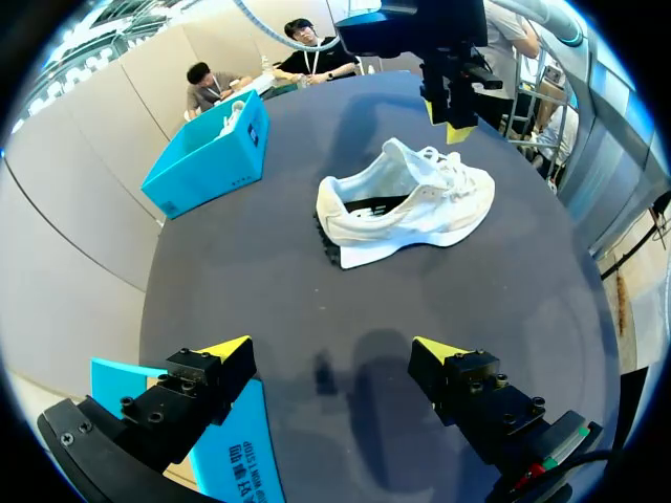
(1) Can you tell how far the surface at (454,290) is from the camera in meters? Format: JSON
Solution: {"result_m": 0.26}
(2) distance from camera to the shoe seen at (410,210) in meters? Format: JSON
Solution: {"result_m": 0.24}
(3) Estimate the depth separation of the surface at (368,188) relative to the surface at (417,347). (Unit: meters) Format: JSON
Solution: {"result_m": 0.20}
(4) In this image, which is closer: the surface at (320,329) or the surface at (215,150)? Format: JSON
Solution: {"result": "surface at (320,329)"}
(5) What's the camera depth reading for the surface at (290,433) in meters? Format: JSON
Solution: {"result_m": 0.21}
